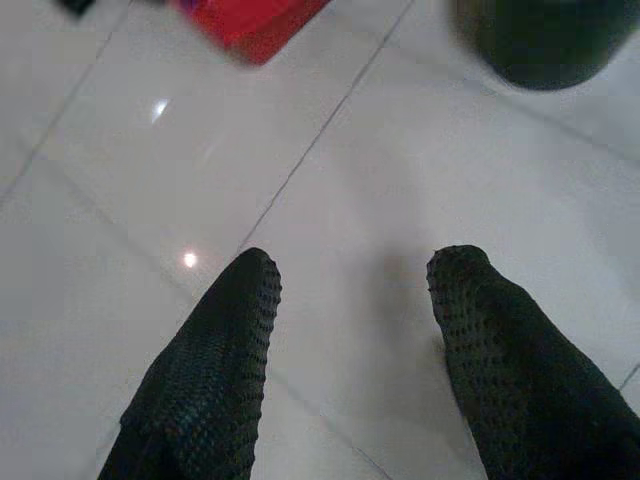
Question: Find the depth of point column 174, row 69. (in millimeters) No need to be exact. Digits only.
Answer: 813

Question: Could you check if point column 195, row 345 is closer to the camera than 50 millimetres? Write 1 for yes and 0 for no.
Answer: 0

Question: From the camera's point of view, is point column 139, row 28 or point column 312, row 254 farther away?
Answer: point column 139, row 28

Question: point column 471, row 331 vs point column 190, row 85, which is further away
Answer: point column 190, row 85

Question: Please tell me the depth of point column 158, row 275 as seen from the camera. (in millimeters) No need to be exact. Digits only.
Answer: 733

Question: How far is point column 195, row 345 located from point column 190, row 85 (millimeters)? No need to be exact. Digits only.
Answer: 837

